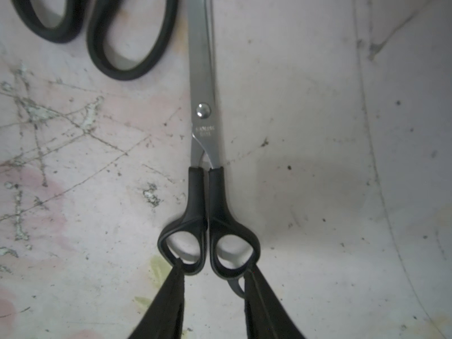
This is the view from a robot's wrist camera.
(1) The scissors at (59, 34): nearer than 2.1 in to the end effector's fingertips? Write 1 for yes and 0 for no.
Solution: 0
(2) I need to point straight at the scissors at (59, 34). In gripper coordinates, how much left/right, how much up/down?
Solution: left: 2.4 in; up: 3.8 in
